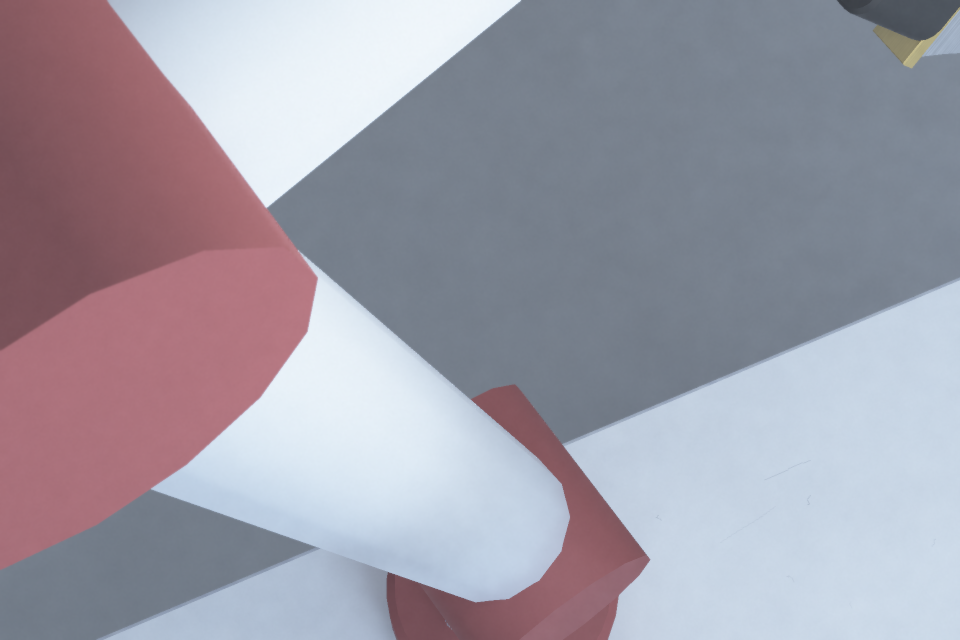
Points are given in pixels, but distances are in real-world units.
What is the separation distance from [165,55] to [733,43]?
1652 mm

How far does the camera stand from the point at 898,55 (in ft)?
2.244

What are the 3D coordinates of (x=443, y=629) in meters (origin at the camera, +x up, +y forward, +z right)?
(-0.143, 0.838, -0.017)

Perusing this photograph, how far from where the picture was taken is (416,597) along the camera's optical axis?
843 mm

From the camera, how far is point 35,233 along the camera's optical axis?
247 millimetres

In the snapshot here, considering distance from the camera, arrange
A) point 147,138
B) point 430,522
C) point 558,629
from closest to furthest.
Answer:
point 147,138 < point 430,522 < point 558,629

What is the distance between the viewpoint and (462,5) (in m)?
0.386

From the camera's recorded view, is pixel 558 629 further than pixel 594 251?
No

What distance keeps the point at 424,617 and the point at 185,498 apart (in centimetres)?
45.0

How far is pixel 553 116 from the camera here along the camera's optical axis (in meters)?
1.868

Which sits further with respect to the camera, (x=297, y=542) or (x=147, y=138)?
(x=297, y=542)

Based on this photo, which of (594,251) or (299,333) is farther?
(594,251)

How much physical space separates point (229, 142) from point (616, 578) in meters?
0.456

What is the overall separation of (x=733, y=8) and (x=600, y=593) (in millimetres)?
1274

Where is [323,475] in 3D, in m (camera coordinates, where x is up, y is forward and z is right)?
(-0.036, 0.420, -0.036)

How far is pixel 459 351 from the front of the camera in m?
1.775

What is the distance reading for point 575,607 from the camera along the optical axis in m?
0.727

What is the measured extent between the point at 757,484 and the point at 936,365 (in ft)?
0.371

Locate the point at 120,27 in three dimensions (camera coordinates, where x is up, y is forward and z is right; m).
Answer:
(0.046, 0.283, -0.056)

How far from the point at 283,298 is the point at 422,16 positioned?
103mm

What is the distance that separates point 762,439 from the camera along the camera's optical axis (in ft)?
2.977

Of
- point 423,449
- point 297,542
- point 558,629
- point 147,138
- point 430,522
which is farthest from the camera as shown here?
point 297,542

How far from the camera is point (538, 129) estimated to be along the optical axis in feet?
6.112
